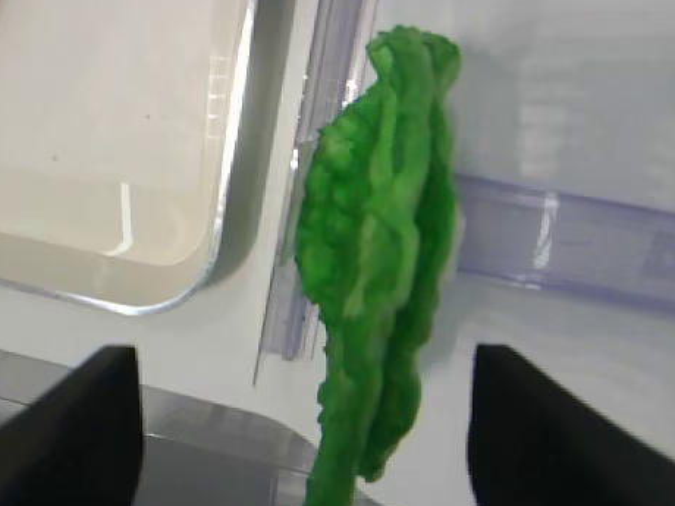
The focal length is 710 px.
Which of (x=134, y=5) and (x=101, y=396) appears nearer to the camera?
(x=101, y=396)

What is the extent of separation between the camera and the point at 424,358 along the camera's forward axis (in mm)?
259

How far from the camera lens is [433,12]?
0.232m

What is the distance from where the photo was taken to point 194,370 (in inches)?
10.66

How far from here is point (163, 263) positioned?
10.19 inches

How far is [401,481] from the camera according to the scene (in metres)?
0.270

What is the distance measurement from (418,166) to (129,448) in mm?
68

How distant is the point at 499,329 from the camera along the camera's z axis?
25.3cm

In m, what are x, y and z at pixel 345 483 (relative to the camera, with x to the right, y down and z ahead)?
(0.002, 0.045, 0.140)

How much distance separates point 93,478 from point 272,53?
17.4cm

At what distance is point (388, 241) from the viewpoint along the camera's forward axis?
0.127 m

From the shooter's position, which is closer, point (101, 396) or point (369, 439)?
point (101, 396)

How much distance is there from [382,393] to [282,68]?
13.4 centimetres

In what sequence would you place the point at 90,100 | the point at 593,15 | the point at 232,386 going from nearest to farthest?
the point at 593,15
the point at 90,100
the point at 232,386

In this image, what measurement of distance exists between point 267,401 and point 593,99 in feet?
0.509

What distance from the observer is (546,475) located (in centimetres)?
9.1

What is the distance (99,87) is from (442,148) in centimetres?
14.8

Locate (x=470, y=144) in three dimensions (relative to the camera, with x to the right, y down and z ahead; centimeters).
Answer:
(4.4, -3.6, 24.0)

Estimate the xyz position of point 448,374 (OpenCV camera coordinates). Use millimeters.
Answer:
(39, 43, 259)

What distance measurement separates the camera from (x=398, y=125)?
13.2 centimetres

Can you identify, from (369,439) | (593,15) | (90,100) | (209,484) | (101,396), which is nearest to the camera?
(101,396)

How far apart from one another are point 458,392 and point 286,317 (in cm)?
6.7

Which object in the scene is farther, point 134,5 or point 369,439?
point 134,5
